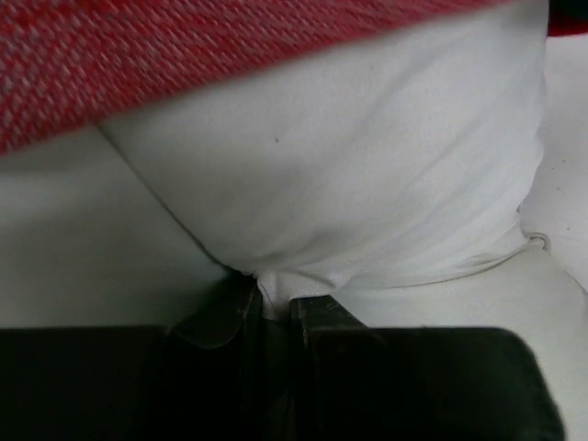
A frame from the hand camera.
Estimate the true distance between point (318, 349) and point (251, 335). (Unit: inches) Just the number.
1.6
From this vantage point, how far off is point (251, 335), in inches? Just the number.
2.8
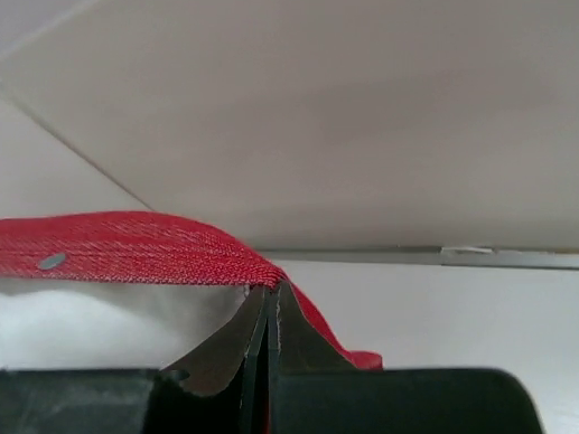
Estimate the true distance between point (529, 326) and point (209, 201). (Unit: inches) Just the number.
23.2
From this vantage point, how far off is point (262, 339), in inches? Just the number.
3.7
